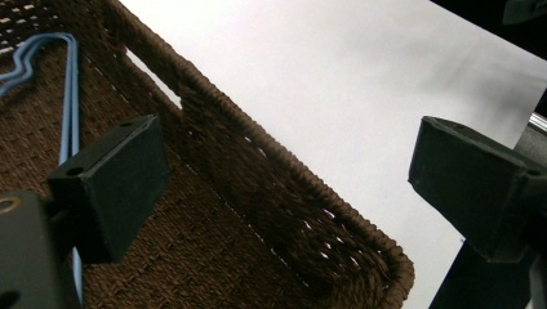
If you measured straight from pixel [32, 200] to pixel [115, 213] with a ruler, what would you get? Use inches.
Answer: 0.6 in
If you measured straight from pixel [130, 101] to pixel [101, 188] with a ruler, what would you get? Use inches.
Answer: 9.0 in
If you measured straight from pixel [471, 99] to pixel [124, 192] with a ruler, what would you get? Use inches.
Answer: 16.8 in
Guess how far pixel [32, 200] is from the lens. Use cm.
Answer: 6.1 cm
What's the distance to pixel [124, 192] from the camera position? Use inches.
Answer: 2.8 in
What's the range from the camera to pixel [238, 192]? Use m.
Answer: 0.192 m
